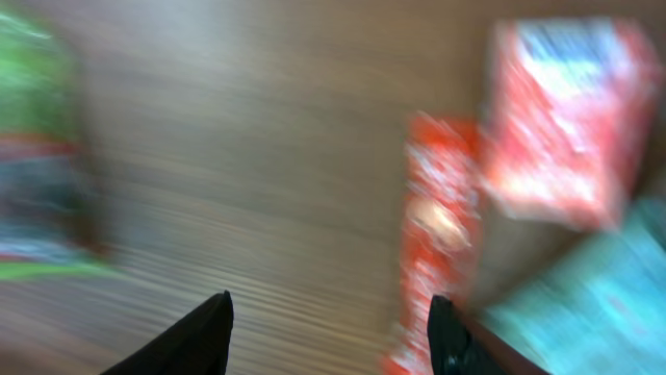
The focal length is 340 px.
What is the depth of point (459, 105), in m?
0.18
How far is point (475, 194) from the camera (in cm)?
18.5
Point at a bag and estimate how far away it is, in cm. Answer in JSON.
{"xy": [577, 82], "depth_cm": 13.9}
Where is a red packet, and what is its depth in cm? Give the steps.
Location: (440, 223)
Edge pixels: (402, 244), (477, 251)
Size in the image = √((477 − 402)² + (251 − 244)²) = 75 px
Actual size ≈ 4.2 cm
Depth = focal length × actual size / size in the image = 340 × 4.2 / 75 = 19.0 cm
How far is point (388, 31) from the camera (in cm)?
17.7
